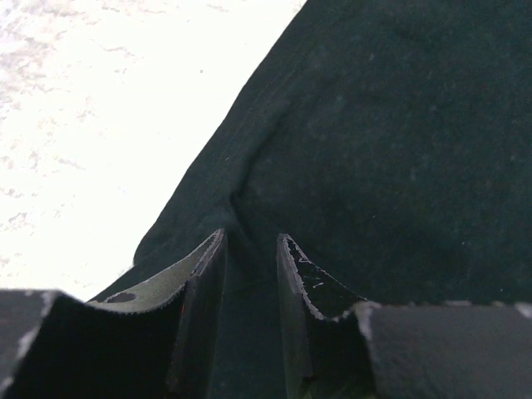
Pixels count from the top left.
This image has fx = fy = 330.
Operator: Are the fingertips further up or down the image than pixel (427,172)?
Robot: The fingertips are further down in the image.
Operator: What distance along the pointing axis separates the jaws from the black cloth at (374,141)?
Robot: Roughly 5.4 centimetres.
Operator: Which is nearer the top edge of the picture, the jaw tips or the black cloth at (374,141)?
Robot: The black cloth at (374,141) is closer to the top edge than the jaw tips.
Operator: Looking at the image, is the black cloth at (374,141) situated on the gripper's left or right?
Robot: Right, no doubt.
